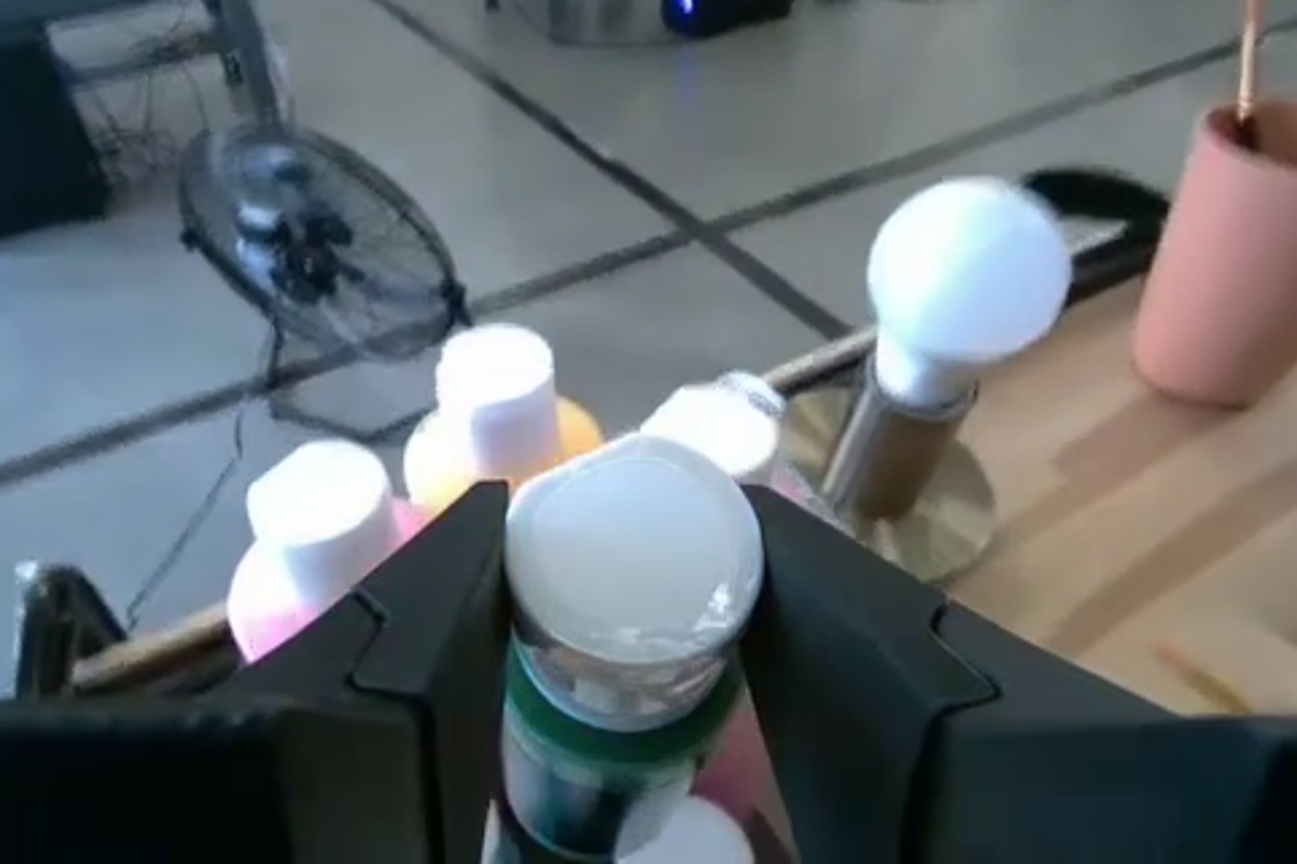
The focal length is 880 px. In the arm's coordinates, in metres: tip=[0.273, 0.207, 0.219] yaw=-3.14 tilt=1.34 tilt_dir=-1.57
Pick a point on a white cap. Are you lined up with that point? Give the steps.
White cap: at (493, 364)
Going straight down, the gripper lands at: (619, 538)
Offset right in the picture ≈ -0.021 m
Offset up in the picture ≈ 0.085 m
Picture right, in the arm's axes = (cos(yaw), sin(yaw)) = (cos(-3.14), sin(-3.14)) = (-1.000, -0.002)
Picture up, in the arm's axes = (-sin(yaw), cos(yaw)) = (0.002, -1.000)
Move = offset right · picture right + offset up · picture up = -0.021 · (-1.000, -0.002) + 0.085 · (0.002, -1.000) = (0.021, -0.085) m
Target = tip + move = (0.273, 0.207) + (0.021, -0.085) = (0.294, 0.122) m
Distance to move = √(0.021² + (-0.085)²) = 0.088 m
Lined up (within 0.02 m)? 0.088 ≥ 0.02, so no
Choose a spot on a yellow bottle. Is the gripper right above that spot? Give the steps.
Yellow bottle: at (499, 432)
Going straight down, the gripper lands at: (619, 538)
Offset right in the picture ≈ -0.020 m
Offset up in the picture ≈ 0.074 m
Picture right, in the arm's axes = (cos(yaw), sin(yaw)) = (cos(-3.14), sin(-3.14)) = (-1.000, -0.002)
Picture up, in the arm's axes = (-sin(yaw), cos(yaw)) = (0.002, -1.000)
Move = offset right · picture right + offset up · picture up = -0.020 · (-1.000, -0.002) + 0.074 · (0.002, -1.000) = (0.020, -0.074) m
Target = tip + move = (0.273, 0.207) + (0.020, -0.074) = (0.293, 0.133) m
Distance to move = √(0.020² + (-0.074)²) = 0.077 m
Lined up (within 0.02 m)? 0.077 ≥ 0.02, so no
